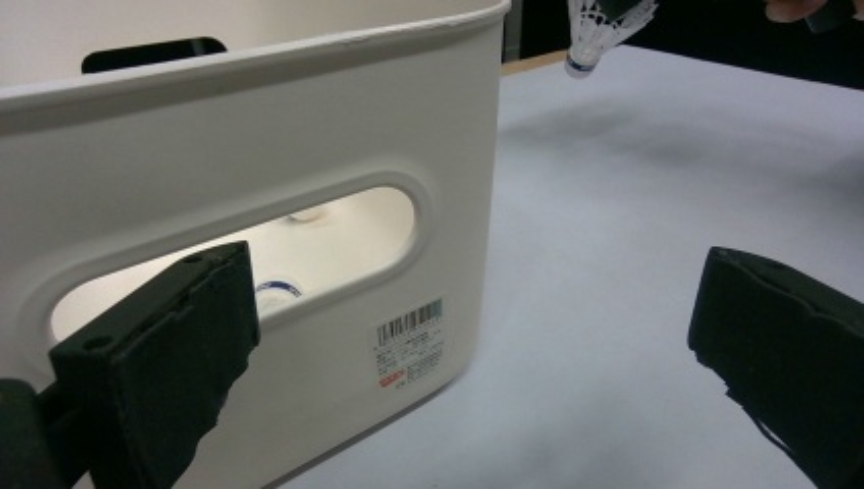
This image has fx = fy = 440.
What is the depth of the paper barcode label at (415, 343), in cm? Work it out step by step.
Physical span ≈ 2.8 cm
Endpoints: (375, 363), (443, 331)
Span in pixels = √((443 − 375)² + (363 − 331)²) = 75 px
Depth = focal length × physical span / span in pixels = 440 × 2.8 / 75 = 16.4 cm
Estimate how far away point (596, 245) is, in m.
0.275
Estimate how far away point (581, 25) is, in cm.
33.2
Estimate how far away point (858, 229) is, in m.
0.280
